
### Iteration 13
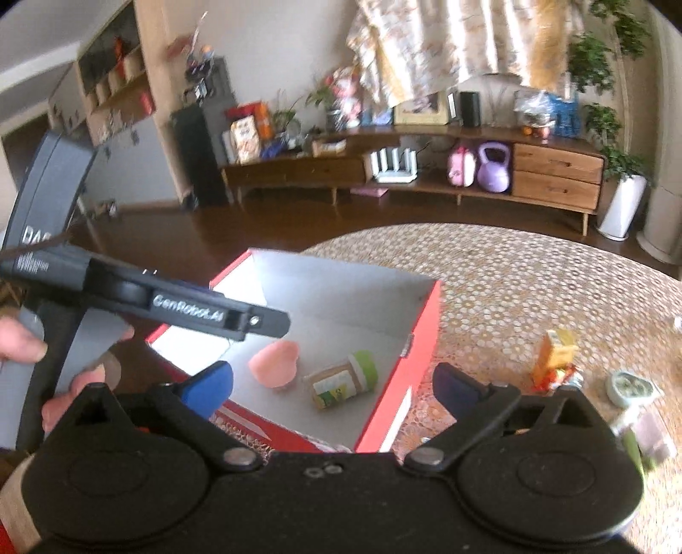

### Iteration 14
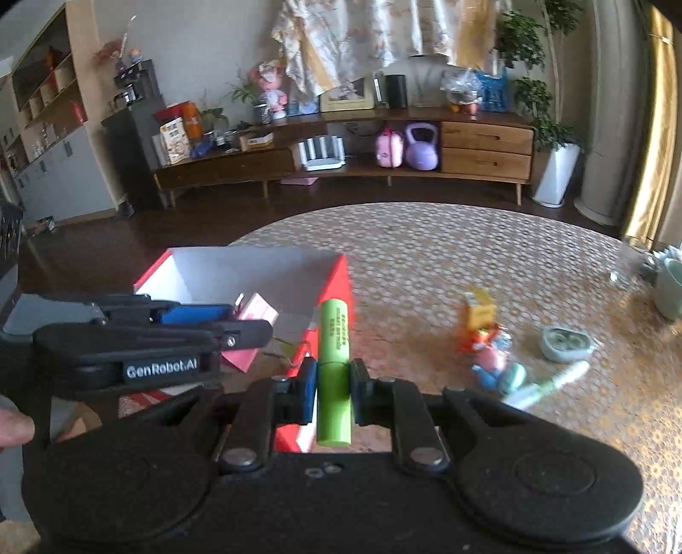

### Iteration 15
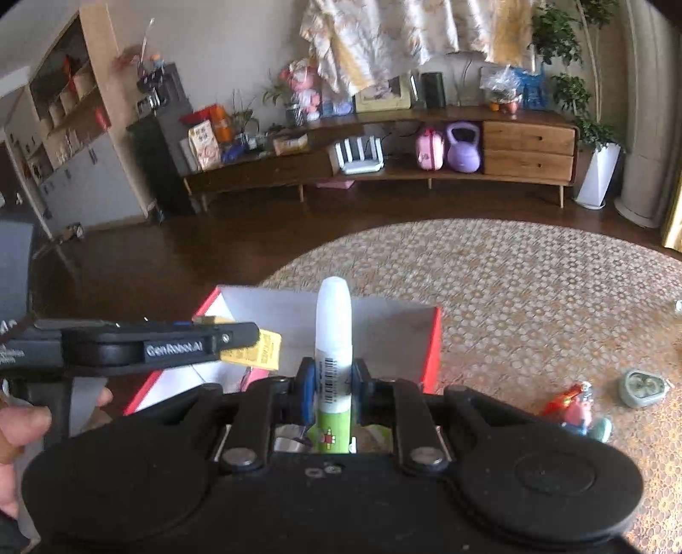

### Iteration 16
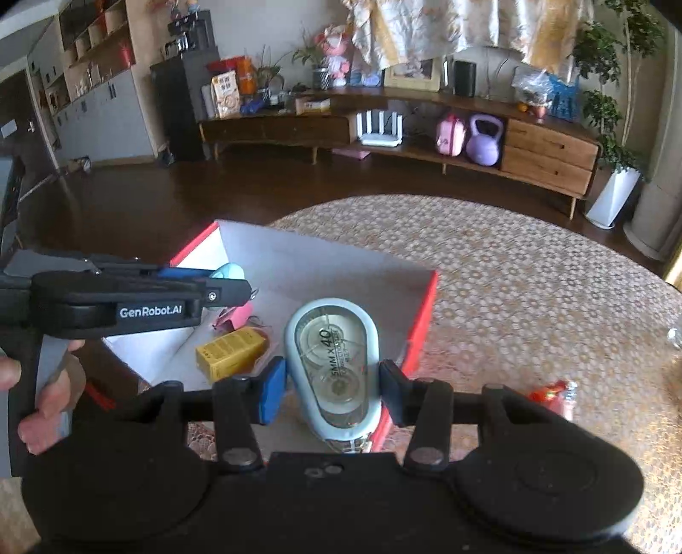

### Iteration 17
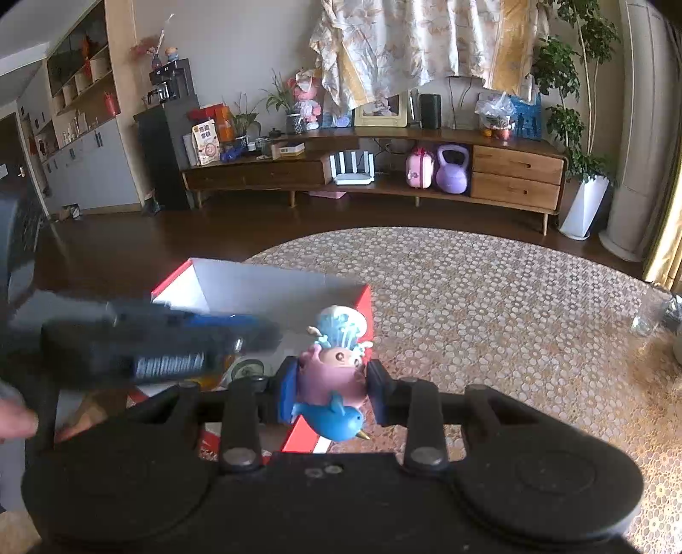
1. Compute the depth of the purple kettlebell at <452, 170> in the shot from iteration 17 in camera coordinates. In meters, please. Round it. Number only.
1.5
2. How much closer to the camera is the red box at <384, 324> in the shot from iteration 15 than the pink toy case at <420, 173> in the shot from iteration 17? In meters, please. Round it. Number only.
1.3
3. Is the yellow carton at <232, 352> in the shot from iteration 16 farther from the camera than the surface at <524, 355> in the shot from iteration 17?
No
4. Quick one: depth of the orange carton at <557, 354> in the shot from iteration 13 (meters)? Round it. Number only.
0.3
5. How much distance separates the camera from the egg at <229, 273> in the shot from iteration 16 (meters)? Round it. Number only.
0.2
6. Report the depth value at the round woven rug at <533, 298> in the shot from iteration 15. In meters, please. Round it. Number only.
0.4
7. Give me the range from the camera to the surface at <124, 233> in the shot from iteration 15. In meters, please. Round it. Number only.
2.6
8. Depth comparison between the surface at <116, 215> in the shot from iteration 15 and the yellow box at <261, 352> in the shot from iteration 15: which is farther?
surface at <116, 215> in the shot from iteration 15
